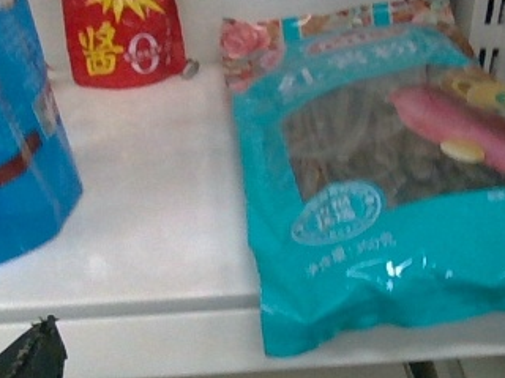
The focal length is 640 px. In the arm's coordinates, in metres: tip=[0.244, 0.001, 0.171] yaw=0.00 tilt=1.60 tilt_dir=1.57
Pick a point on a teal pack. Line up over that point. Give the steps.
Teal pack: pixel (453, 161)
Spot straight below the gripper: below the picture
Error right in the picture: about 0.080 m
Error up in the picture: about 0.186 m
Picture right, in the arm's axes = (cos(yaw), sin(yaw)) = (cos(0.00), sin(0.00)) = (1.000, 0.000)
Picture up, in the arm's axes = (-sin(yaw), cos(yaw)) = (0.000, 1.000)
Move = error right * picture right + error up * picture up = 0.080 * (1.000, 0.000) + 0.186 * (0.000, 1.000) = (0.080, 0.186) m
New position = tip + move = (0.244, 0.001) + (0.080, 0.186) = (0.324, 0.187) m
Distance to move = sqrt(0.080^2 + 0.186^2) = 0.202 m
Lined up to begin with (within 0.02 m)? 0.202 >= 0.02, so no
